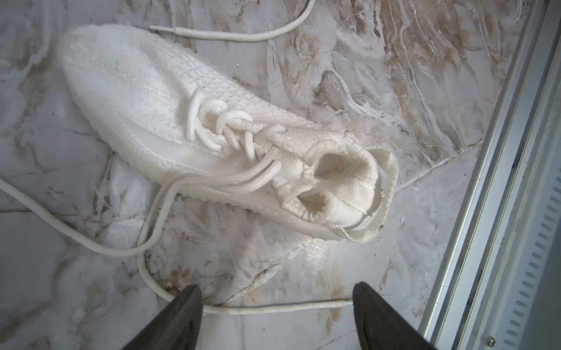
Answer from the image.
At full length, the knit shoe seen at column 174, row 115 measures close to 22.1 cm.
